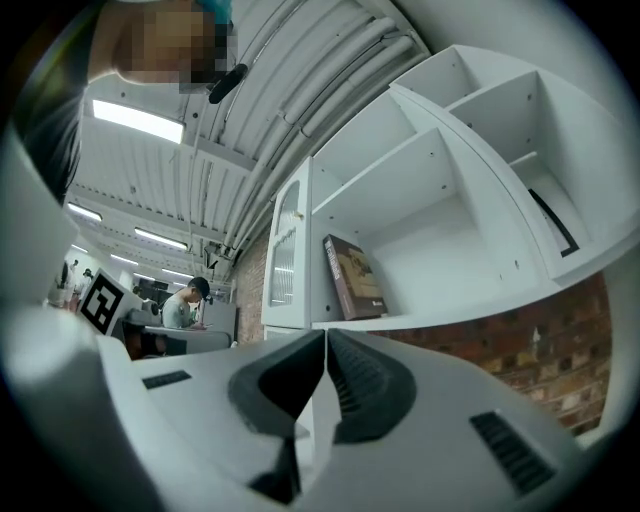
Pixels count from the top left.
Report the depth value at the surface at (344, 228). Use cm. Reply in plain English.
That's 51.3 cm.
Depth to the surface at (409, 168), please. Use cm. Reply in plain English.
Close to 28.8 cm.
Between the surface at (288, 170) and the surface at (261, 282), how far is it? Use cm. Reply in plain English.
~119.3 cm
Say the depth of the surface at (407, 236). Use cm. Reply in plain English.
The camera is 43.3 cm from the surface at (407, 236).
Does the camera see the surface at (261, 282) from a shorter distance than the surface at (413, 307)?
Nope.
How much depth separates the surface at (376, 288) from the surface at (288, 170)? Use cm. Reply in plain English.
By about 89.6 cm.
